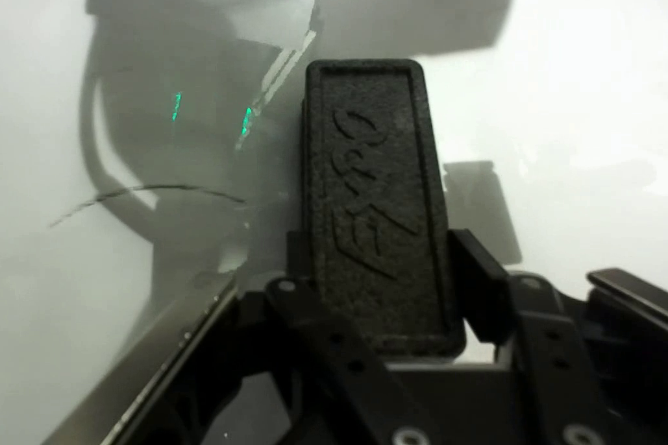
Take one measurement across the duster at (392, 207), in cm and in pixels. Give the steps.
Physical size ≈ 4.7 cm
Edges: (302, 220), (444, 200)
Apparent size = √((444 - 302)² + (220 - 200)²) = 143 px
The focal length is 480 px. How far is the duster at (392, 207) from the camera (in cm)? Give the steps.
Distance from the camera = focal length × physical size / apparent size = 480 × 4.7 / 143 = 15.8 cm
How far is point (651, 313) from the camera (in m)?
0.110
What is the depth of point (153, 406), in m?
0.083
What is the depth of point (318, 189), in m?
0.158
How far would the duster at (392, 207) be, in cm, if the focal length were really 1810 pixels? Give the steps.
Distance from the camera = focal length × physical size / apparent size = 1810 × 4.7 / 143 = 59.5 cm
